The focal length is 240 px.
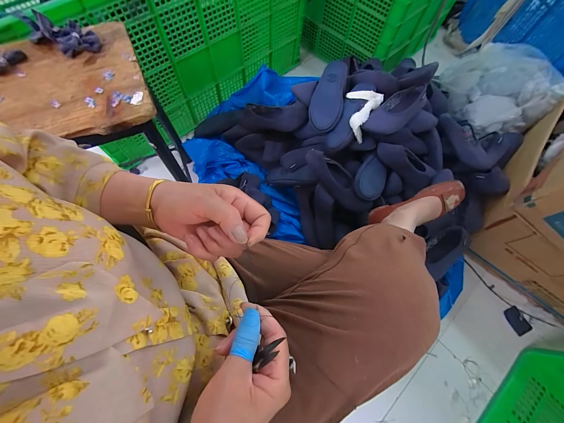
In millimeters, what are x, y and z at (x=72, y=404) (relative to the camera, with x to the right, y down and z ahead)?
(-118, 108, 137)

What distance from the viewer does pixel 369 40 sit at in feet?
3.667

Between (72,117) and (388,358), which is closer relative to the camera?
(388,358)

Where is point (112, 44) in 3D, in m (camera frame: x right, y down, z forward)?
(-0.363, -0.358, 0.523)

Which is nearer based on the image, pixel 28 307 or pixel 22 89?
pixel 28 307

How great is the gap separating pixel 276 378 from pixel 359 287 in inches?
5.20

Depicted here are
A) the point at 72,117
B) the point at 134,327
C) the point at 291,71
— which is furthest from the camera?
the point at 291,71

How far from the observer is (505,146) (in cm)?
89.9

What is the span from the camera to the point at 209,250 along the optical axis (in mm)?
251

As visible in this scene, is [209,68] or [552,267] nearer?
[552,267]

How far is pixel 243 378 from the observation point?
7.79 inches

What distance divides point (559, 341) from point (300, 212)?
3.004 feet

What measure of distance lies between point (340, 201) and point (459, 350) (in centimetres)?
61.8

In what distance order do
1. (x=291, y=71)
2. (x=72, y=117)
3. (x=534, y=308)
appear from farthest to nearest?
(x=291, y=71) > (x=534, y=308) > (x=72, y=117)

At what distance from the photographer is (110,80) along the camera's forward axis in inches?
18.84

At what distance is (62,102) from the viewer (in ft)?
1.483

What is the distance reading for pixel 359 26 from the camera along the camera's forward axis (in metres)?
1.092

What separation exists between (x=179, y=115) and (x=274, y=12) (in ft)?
1.834

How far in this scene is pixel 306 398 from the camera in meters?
0.259

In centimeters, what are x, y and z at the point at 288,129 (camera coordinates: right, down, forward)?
(2.5, -29.8, 88.2)

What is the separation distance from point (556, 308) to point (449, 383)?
437mm

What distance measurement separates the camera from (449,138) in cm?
90.4

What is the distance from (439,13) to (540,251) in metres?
1.203
